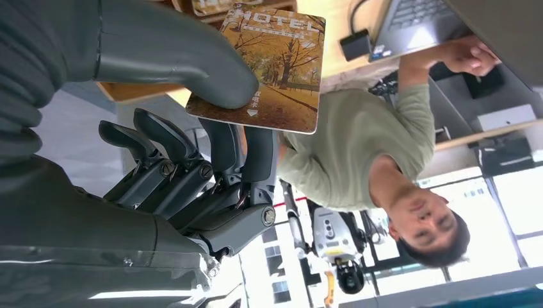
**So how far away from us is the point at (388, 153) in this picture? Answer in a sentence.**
The distance from the camera to the point at (388, 153) is 77.6 centimeters.

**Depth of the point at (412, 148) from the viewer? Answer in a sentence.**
The camera is separated from the point at (412, 148) by 78.7 centimeters.

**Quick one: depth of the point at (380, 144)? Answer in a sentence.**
Looking through the camera, the point at (380, 144) is about 78.0 centimeters away.

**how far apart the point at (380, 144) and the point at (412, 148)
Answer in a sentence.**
Measured point to point, the point at (380, 144) and the point at (412, 148) are 9.9 centimeters apart.

